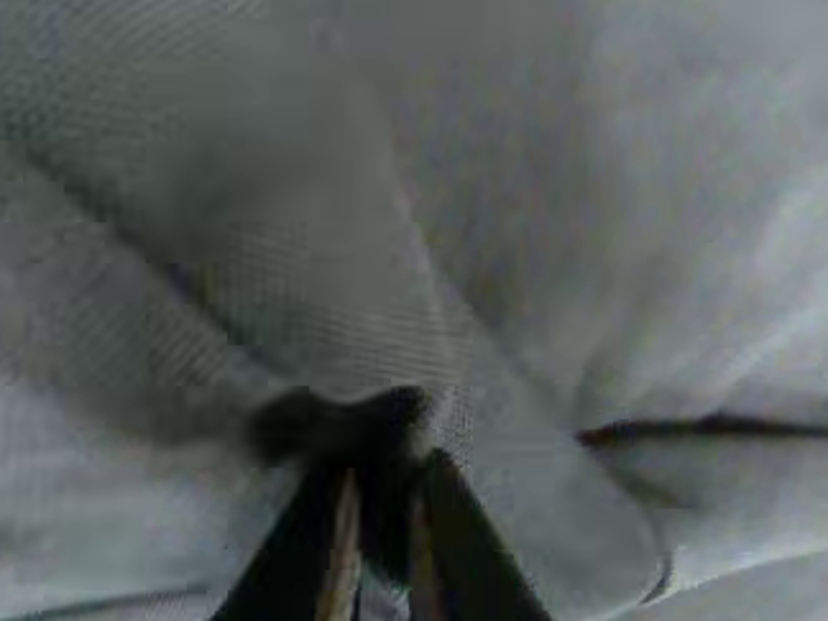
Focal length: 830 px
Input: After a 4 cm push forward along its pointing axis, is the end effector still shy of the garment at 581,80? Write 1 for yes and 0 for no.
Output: 1
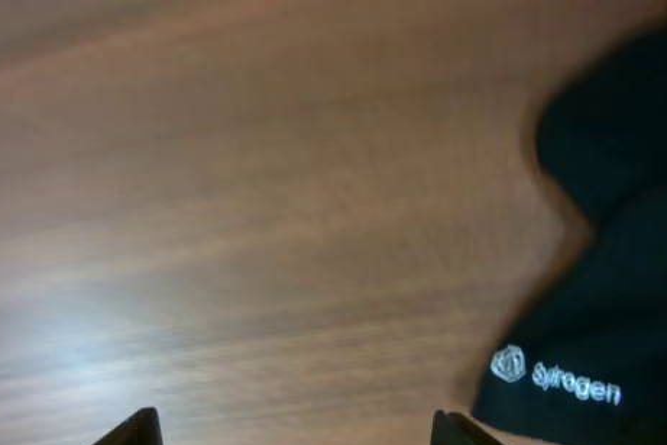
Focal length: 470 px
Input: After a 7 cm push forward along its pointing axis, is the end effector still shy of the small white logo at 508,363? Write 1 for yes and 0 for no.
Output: 1
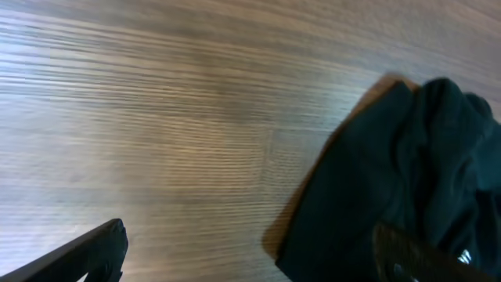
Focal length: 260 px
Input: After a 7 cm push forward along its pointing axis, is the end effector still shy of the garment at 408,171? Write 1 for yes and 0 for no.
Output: 1
